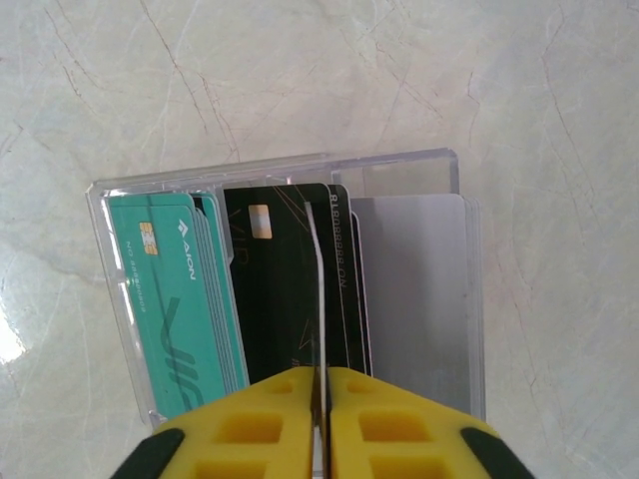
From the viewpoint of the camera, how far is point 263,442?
0.233 ft

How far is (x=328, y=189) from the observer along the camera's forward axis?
106mm

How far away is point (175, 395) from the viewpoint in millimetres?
142

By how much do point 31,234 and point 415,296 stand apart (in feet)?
0.47

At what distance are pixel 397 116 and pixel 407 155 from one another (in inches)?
0.68

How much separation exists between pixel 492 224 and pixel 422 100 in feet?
0.22

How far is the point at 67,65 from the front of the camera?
0.14 meters

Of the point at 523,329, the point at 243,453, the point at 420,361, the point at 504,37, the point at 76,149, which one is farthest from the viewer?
the point at 523,329

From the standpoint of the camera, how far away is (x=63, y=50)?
139mm

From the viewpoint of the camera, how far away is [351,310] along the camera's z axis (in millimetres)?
110

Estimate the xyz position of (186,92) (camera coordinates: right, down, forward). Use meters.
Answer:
(-0.049, -0.057, 0.149)

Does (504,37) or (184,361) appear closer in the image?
(184,361)

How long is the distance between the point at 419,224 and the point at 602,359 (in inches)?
7.31

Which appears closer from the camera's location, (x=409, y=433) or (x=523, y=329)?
(x=409, y=433)

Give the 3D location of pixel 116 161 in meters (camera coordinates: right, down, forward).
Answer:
(-0.076, -0.030, 0.149)

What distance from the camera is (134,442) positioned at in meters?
0.17

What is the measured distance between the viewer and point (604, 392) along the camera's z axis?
22.4cm
